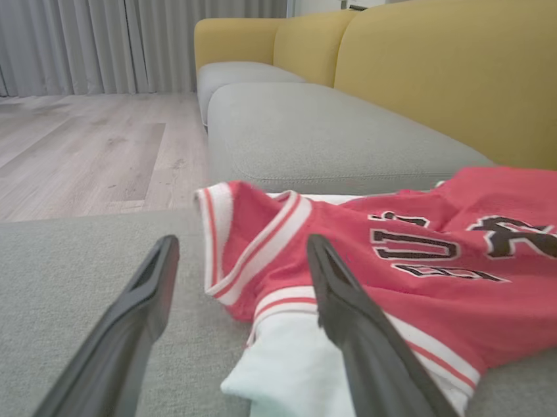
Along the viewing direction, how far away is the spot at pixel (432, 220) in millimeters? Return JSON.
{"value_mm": 285}
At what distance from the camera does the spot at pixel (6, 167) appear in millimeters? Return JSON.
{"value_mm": 1359}
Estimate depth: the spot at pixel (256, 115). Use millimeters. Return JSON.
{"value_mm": 849}
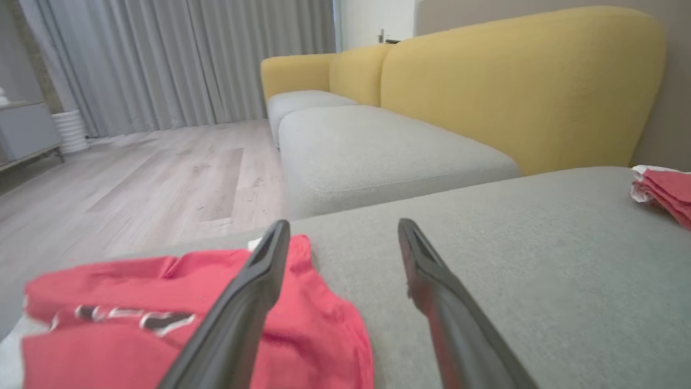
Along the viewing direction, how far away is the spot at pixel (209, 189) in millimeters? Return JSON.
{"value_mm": 1462}
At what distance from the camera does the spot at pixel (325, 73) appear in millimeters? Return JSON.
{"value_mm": 2584}
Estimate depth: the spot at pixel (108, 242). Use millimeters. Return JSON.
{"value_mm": 1020}
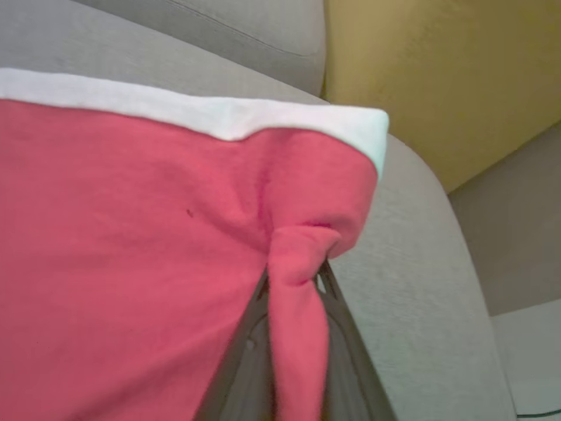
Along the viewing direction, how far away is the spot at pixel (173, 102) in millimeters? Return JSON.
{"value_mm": 198}
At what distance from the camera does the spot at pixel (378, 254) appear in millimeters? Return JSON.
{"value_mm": 215}
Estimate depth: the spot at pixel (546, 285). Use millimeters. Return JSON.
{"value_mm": 409}
